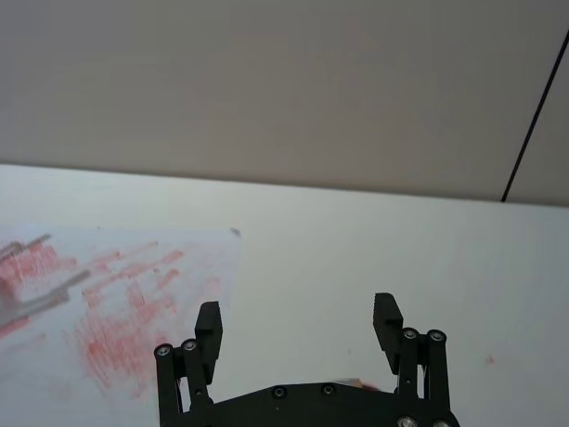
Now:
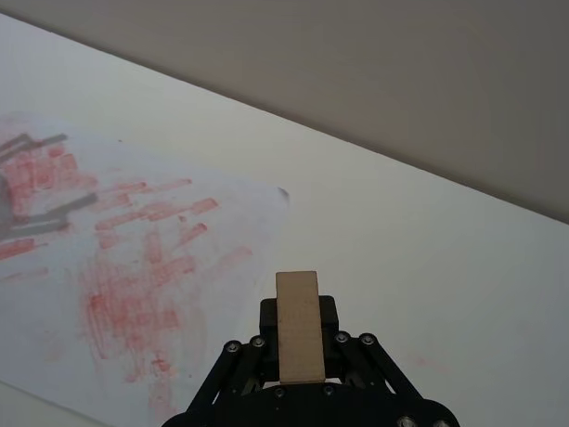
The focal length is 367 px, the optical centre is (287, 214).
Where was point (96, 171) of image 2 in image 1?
[74, 253]
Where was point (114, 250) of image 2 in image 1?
[102, 306]
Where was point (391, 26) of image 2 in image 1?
[282, 93]
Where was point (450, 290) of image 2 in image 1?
[385, 267]
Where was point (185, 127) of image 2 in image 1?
[144, 206]
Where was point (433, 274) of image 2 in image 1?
[368, 260]
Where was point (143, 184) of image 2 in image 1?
[117, 253]
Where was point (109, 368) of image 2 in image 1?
[115, 393]
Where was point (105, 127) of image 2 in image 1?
[75, 221]
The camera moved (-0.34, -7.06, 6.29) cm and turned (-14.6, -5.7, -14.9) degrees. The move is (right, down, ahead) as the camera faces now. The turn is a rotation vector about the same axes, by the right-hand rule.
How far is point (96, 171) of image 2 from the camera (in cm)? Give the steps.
Same point in image 1: (74, 253)
Lens distortion: small
Without the rotation = (74, 253) rotated by (14.6, 5.7, 14.9) degrees = (125, 110)
Shift in y = 110 − 171 = -61 px
Pixels from centre = 110 − 214 = -104 px
Depth = (focal length × move down − pixels from centre × move ahead) ÷ shift = (367 × (-7.06) − (-104) × 6.29) ÷ (-61) = (-2591.02 − (-654.16)) ÷ (-61) = -1936.86 ÷ (-61) = 31.8 cm
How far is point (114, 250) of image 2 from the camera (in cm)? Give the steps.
Same point in image 1: (102, 306)
Lens distortion: small
Without the rotation = (102, 306) rotated by (14.6, 5.7, 14.9) degrees = (143, 167)
Shift in y = 167 − 250 = -83 px
Pixels from centre = 167 − 214 = -47 px
Depth = (focal length × move down − pixels from centre × move ahead) ÷ shift = (367 × (-7.06) − (-47) × 6.29) ÷ (-83) = (-2591.02 − (-295.63)) ÷ (-83) = -2295.39 ÷ (-83) = 27.7 cm
